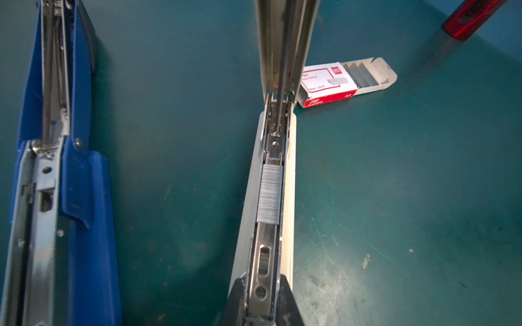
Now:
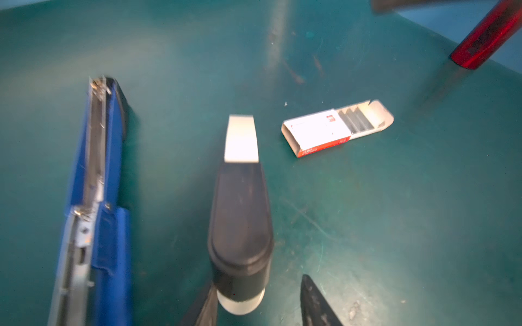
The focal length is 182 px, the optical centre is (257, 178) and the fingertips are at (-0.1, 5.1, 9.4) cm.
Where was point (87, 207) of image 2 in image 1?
[49, 143]
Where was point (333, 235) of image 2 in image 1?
[342, 189]
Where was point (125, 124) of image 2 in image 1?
[94, 54]
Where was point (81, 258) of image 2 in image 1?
[44, 204]
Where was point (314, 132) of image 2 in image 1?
[320, 82]
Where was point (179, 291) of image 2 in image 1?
[178, 248]
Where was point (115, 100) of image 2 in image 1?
[78, 19]
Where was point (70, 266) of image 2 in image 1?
[29, 214]
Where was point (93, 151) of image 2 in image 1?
[51, 77]
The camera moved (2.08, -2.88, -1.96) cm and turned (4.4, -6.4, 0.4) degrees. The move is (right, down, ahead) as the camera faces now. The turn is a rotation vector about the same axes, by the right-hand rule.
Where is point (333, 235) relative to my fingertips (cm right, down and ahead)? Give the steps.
In image 1: (342, 189)
Lens distortion: small
Corrected for the turn = (342, 189) rotated by (-4.4, 6.4, -0.4) degrees = (369, 204)
Disparity in x = 369 − 333 = 36 px
Pixels from centre = 369 − 257 = 112 px
Depth = (focal length × move right − pixels from centre × move ahead) ÷ disparity = (182 × 2.08 − 112 × (-1.96)) ÷ 36 = (378.56 − (-219.52)) ÷ 36 = 598.08 ÷ 36 = 16.6 cm
Right of the camera ≈ 6.9 cm
Down from the camera ≈ 4.9 cm
From the fingertips = (right, down, depth) − fingertips = (6.9, 4.9, 16.6) − (-0.1, 5.1, 9.4) = (7.0, -0.2, 7.2) cm
Would the fingertips close on that exact spot? no
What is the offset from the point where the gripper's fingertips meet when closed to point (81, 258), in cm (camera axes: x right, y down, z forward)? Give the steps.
In image 1: (44, 204)
Lens distortion: small, but non-square pixels can throw off triangulation
Estimated depth ≈ 11.6 cm
Right of the camera ≈ -11.2 cm
Down from the camera ≈ 4.7 cm
From the fingertips = (right, down, depth) − fingertips = (-11.2, 4.7, 11.6) − (-0.1, 5.1, 9.4) = (-11.1, -0.4, 2.2) cm
Would the fingertips close on that exact spot? no
